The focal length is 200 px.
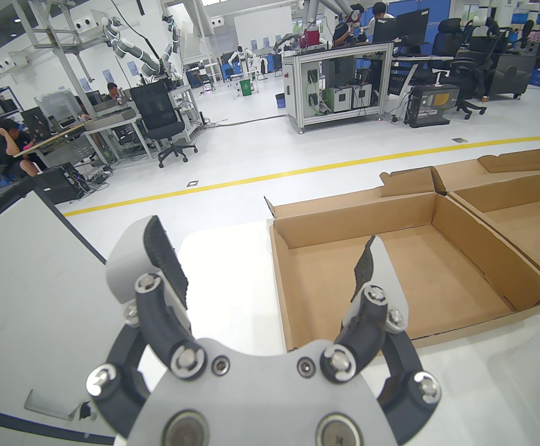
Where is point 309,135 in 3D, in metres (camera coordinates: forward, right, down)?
(2.737, 0.633, -1.237)

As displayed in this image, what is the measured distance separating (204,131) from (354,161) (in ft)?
9.37

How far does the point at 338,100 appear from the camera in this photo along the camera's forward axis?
266.2cm

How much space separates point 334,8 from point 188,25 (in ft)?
10.80

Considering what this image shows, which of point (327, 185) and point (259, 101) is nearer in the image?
point (327, 185)

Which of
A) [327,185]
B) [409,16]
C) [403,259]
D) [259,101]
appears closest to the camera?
[403,259]

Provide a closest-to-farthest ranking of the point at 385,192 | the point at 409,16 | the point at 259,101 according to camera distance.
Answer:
1. the point at 385,192
2. the point at 409,16
3. the point at 259,101

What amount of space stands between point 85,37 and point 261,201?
4.07 metres

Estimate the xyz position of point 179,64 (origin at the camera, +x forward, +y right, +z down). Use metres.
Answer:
(3.675, -1.604, -3.063)

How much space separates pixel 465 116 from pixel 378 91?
46.83 inches

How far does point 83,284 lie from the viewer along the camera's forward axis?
45.7cm

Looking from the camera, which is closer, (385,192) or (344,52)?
(385,192)

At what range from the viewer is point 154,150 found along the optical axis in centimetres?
329.2

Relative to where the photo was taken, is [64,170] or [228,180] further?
[64,170]

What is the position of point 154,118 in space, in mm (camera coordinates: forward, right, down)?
(2689, -1495, -1464)

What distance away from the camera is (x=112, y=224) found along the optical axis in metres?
1.94

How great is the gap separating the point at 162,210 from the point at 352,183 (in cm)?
180.2

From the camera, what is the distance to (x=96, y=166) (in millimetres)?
3317

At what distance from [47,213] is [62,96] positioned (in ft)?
13.02

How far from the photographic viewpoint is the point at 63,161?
9.004ft

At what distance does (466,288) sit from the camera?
0.28 meters

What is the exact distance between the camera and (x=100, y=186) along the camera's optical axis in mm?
2775

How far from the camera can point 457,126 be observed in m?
2.29
